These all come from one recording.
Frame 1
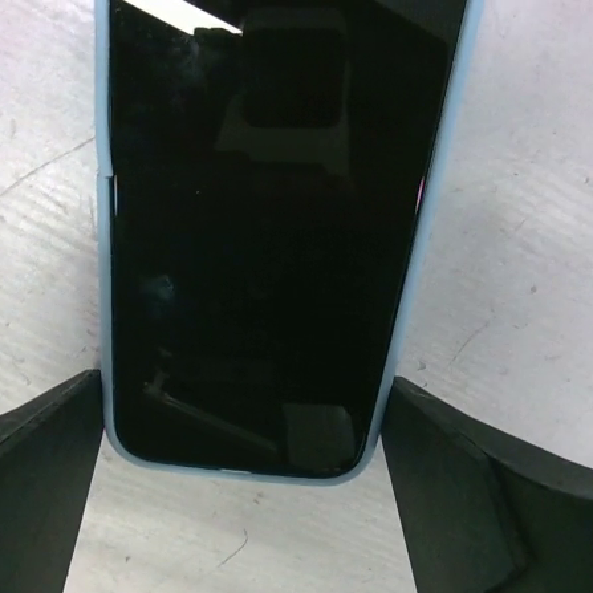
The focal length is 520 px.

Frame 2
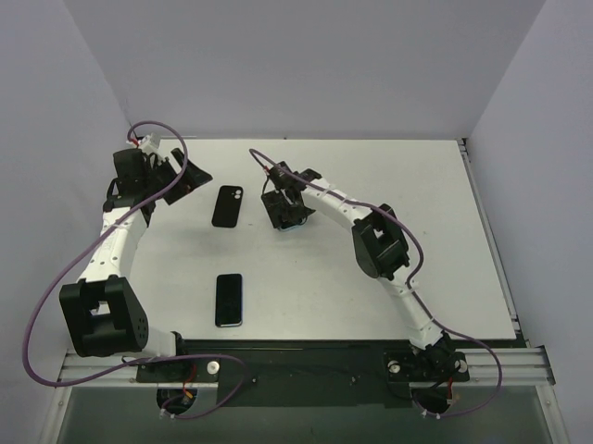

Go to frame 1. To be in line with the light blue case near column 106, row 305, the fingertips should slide 3.2 cm to the left.
